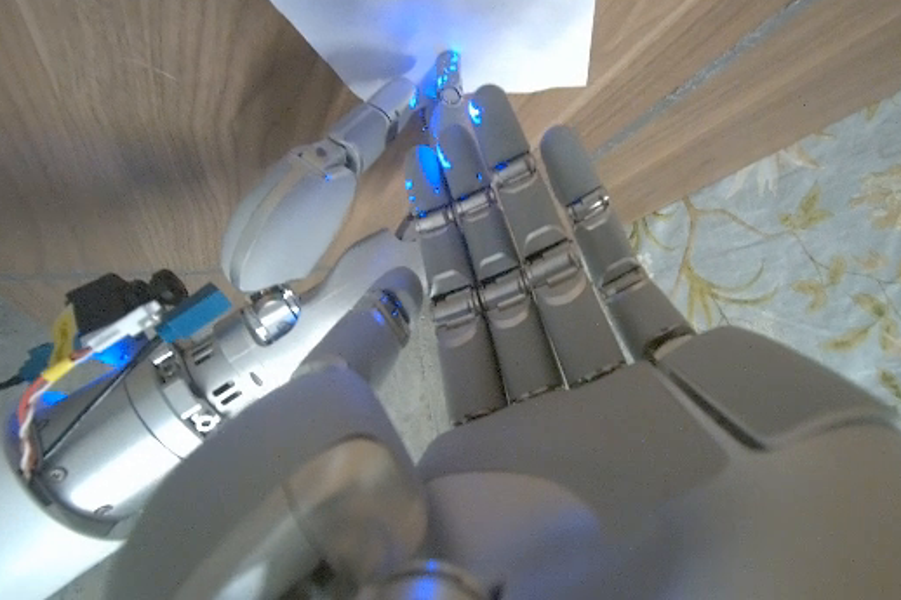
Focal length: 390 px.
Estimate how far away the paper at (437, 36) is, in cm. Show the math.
Actual size: about 14.8 cm
Edges: (305, 36), (590, 36)
Apparent size = 590 - 305 = 285 px
Distance = focal length * actual size / apparent size = 390 * 14.8 / 285 = 20.3 cm
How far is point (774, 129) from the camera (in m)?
0.418
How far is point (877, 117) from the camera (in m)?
0.412
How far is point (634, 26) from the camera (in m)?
0.235
